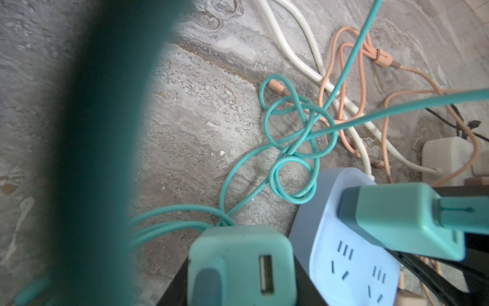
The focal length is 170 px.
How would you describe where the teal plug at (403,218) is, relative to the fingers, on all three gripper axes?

Right: 0.087 m; up: 0.020 m; forward: 0.005 m.

